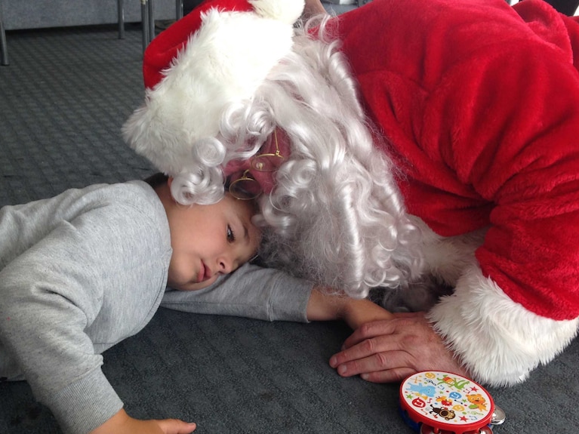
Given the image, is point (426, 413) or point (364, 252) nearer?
point (426, 413)

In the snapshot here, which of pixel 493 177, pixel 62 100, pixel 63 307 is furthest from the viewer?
pixel 62 100

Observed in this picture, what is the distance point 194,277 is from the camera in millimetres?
897

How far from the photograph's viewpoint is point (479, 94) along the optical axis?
2.61ft

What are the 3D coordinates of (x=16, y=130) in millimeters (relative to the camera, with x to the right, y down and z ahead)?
(-664, -210, 1541)

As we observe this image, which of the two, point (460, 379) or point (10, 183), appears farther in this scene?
point (10, 183)

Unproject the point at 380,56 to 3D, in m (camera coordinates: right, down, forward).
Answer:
(0.12, -0.22, 0.86)

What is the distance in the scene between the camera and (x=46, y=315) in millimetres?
659

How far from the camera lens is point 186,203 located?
86 cm

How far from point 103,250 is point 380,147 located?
1.29ft

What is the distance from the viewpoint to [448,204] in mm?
894

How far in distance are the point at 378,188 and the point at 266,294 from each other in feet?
0.76

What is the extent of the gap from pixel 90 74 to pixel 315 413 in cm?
157

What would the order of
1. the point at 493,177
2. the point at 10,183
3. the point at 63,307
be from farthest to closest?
the point at 10,183, the point at 493,177, the point at 63,307

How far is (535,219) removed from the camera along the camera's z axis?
0.77 meters

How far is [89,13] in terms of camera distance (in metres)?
2.45

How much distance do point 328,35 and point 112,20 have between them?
5.98 ft

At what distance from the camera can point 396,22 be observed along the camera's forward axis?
87 centimetres

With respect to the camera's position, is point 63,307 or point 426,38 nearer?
point 63,307

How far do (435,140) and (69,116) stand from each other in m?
1.15

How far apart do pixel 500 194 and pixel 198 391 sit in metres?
0.45

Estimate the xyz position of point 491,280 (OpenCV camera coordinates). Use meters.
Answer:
(0.26, 0.08, 0.81)

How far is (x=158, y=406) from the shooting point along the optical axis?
77 cm
